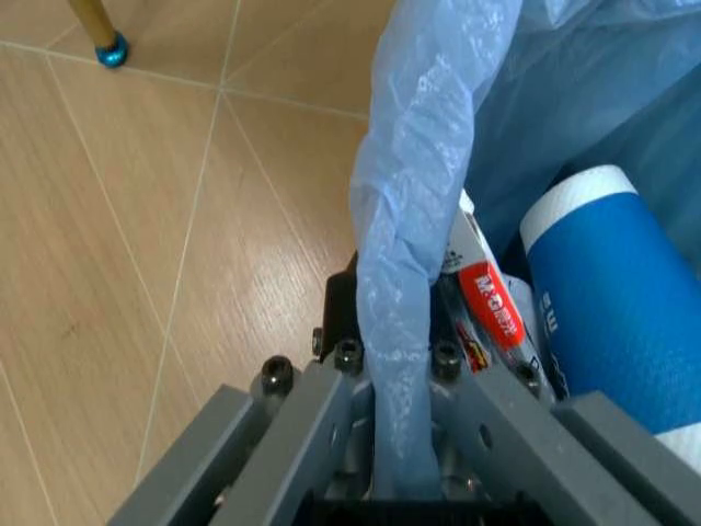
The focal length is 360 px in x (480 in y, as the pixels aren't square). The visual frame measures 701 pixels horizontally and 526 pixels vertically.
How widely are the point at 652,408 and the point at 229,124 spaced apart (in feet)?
1.231

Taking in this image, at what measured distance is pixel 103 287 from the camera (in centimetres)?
34.9

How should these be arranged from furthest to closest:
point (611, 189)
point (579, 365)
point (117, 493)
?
1. point (117, 493)
2. point (611, 189)
3. point (579, 365)

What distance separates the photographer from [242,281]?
1.150 feet

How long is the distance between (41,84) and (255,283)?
0.295 m

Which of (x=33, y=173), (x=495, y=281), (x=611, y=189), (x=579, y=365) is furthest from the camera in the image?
(x=33, y=173)

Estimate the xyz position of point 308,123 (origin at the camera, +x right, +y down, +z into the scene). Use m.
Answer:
(-0.045, -0.112, 0.376)

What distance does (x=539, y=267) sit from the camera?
169 millimetres

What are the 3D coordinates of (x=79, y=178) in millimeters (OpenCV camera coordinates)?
(-282, -68, 367)

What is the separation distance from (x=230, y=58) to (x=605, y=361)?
15.48 inches

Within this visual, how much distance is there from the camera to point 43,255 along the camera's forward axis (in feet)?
1.162

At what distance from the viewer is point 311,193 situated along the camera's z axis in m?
0.364

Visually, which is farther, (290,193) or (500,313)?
(290,193)

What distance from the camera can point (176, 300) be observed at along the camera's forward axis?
1.140ft

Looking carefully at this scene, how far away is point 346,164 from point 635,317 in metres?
0.269

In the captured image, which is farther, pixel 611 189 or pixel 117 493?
pixel 117 493

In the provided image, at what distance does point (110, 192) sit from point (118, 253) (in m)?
0.051

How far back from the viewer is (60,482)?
1.050 ft

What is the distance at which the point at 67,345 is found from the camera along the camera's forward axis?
34.0cm

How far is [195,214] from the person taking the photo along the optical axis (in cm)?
36.2

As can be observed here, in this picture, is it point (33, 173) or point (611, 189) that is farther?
point (33, 173)

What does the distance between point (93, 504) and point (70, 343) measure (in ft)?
0.374

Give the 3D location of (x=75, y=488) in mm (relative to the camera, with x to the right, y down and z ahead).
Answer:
(-249, 151, 319)
